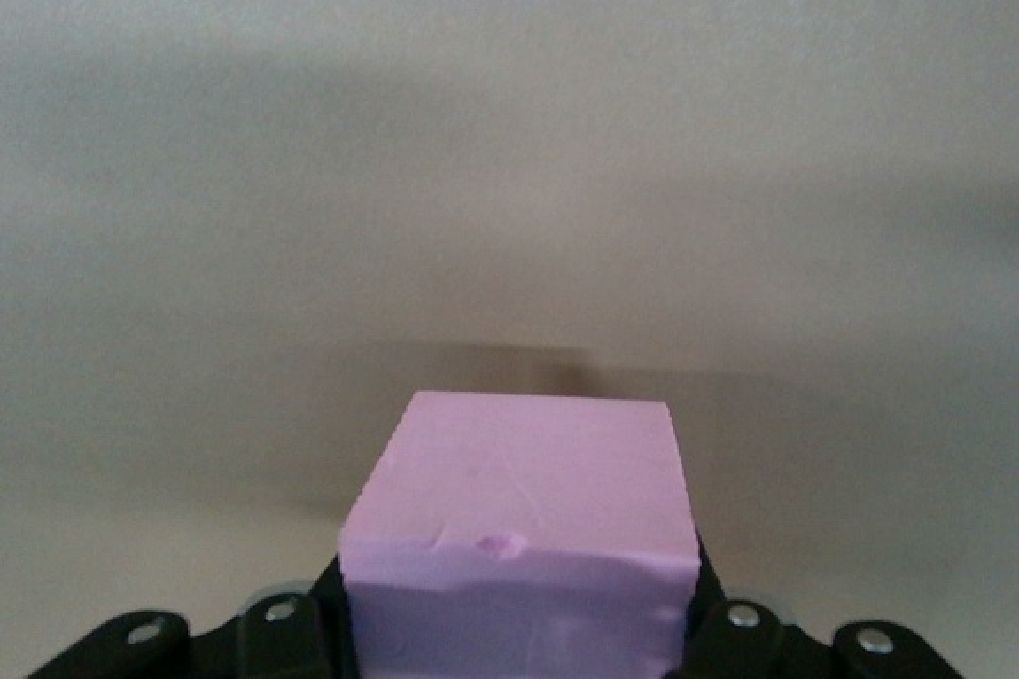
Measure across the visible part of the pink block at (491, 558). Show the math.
True span ≈ 6.2 cm
Opposite edges: (341, 558), (697, 558)
Span in the image = 697 − 341 = 356 px
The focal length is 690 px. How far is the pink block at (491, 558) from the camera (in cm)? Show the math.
Distance from the camera = focal length × true span ÷ span in the image = 690 × 6.2 ÷ 356 = 12.0 cm
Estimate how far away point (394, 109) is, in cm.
18.9
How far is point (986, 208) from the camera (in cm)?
20.0
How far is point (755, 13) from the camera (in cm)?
18.1
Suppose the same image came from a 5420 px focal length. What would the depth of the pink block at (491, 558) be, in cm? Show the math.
Distance from the camera = focal length × true span ÷ span in the image = 5420 × 6.2 ÷ 356 = 94.4 cm
